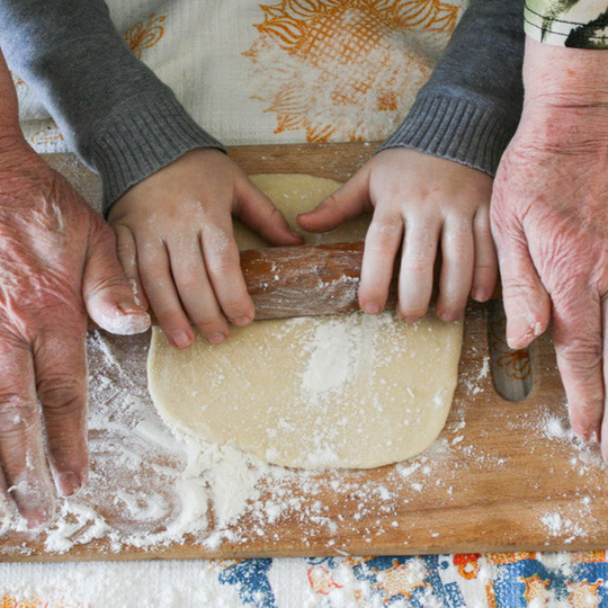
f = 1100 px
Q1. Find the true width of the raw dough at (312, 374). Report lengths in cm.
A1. 17.1 centimeters

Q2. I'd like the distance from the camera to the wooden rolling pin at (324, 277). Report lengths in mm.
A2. 596 millimeters

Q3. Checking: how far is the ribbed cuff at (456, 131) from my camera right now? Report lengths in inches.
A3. 24.4 inches

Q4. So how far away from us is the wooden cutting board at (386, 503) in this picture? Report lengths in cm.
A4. 59.7 centimeters

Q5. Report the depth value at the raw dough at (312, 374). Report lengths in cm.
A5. 60.9 centimeters

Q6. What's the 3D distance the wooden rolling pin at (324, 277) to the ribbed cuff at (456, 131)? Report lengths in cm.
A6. 11.4 centimeters

